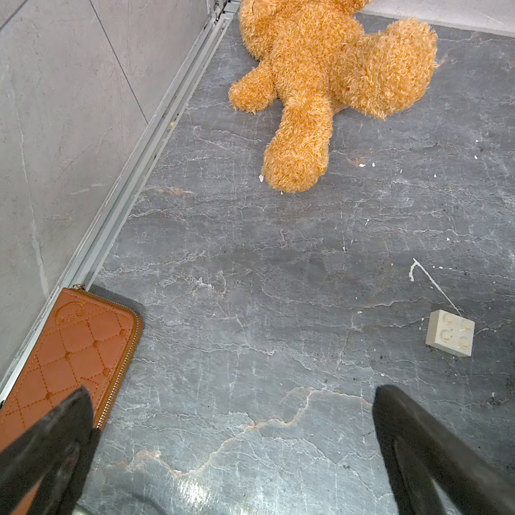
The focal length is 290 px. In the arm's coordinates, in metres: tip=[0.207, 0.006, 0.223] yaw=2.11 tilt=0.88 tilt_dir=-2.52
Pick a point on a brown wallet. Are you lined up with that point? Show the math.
Brown wallet: at (92, 329)
Where the gripper would land, going straight down: (256, 389)
Offset right in the image ≈ -0.168 m
Offset up in the image ≈ 0.053 m
Image right, in the arm's axes = (cos(yaw), sin(yaw)) = (cos(2.11), sin(2.11)) = (-0.513, 0.858)
Image up, in the arm's axes = (-sin(yaw), cos(yaw)) = (-0.858, -0.513)
Move = offset right × image right + offset up × image up = -0.168 × (-0.513, 0.858) + 0.053 × (-0.858, -0.513) = (0.041, -0.171) m
Target = tip + move = (0.207, 0.006) + (0.041, -0.171) = (0.248, -0.165) m
Distance to move = √(0.041² + (-0.171)²) = 0.176 m
Lined up (within 0.02 m)? 0.176 ≥ 0.02, so no
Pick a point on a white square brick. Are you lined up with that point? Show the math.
White square brick: at (449, 335)
Where the gripper would land, going straight down: (256, 389)
Offset right in the image ≈ 0.186 m
Offset up in the image ≈ 0.045 m
Image right, in the arm's axes = (cos(yaw), sin(yaw)) = (cos(2.11), sin(2.11)) = (-0.513, 0.858)
Image up, in the arm's axes = (-sin(yaw), cos(yaw)) = (-0.858, -0.513)
Move = offset right × image right + offset up × image up = 0.186 × (-0.513, 0.858) + 0.045 × (-0.858, -0.513) = (-0.134, 0.137) m
Target = tip + move = (0.207, 0.006) + (-0.134, 0.137) = (0.073, 0.143) m
Distance to move = √((-0.134)² + 0.137²) = 0.192 m
Lined up (within 0.02 m)? 0.192 ≥ 0.02, so no
